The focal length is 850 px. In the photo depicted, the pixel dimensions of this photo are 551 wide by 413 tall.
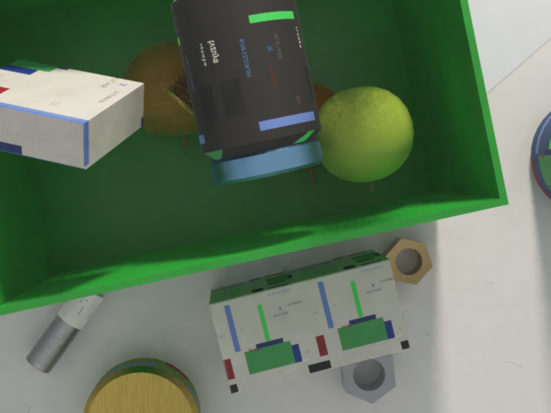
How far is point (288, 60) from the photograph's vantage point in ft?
1.553

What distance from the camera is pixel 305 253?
2.142 ft

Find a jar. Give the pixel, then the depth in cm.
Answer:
(248, 84), 46.5 cm

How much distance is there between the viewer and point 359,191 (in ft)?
2.132

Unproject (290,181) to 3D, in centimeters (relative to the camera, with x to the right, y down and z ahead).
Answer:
(1.1, -1.9, 64.7)

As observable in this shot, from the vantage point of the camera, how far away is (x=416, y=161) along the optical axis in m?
0.651

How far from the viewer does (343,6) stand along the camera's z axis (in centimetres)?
64.4

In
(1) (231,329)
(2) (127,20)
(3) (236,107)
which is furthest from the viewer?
(2) (127,20)

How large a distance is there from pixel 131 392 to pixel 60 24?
27.6 cm

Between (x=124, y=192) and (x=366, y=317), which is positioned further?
(x=124, y=192)

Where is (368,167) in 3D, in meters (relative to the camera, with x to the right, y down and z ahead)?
(0.058, -0.024, 0.534)

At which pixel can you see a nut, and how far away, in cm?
(373, 388), 64.5 cm

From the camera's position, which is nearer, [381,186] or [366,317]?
[366,317]

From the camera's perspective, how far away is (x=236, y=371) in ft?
1.899

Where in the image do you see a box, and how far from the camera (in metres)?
(308, 320), 0.580 metres

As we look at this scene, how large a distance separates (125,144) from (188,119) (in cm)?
7.9

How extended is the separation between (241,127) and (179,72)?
0.121 m

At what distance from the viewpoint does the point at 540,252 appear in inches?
26.09

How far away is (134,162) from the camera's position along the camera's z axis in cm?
64.0

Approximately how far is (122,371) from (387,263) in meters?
0.207
